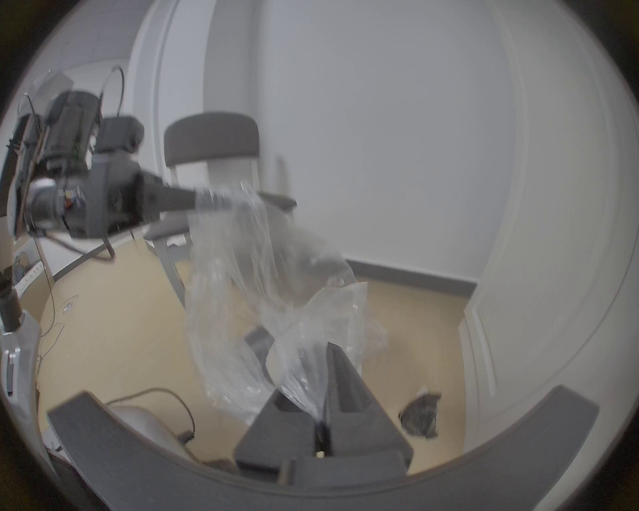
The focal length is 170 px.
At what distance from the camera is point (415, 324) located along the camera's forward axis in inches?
22.72

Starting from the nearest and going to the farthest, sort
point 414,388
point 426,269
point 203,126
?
point 414,388 < point 203,126 < point 426,269

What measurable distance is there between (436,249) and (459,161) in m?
0.361

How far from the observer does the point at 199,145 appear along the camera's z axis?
50.6cm

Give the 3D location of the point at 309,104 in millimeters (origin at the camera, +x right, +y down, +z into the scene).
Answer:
(-37, -647, 588)

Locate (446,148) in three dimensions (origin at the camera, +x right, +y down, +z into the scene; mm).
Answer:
(459, -382, 465)

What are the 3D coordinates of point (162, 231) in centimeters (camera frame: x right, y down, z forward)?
(-32.6, -5.0, 28.2)

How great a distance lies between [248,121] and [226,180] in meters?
0.282

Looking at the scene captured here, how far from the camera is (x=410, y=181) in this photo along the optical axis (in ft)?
1.895

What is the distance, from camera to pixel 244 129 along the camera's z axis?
1.880 ft

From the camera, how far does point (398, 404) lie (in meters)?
0.339

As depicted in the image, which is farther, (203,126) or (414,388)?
(203,126)

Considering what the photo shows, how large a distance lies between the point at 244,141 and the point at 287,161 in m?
0.227

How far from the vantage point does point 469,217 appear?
0.525m

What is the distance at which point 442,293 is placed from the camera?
2.305 ft

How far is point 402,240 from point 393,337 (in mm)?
395

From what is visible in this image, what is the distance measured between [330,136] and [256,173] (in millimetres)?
354

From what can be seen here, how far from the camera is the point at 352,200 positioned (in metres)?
0.712

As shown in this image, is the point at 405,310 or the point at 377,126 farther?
the point at 405,310

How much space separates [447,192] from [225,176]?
3.096 feet

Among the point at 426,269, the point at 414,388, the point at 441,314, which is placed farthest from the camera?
the point at 426,269

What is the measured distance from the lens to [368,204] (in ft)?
2.269
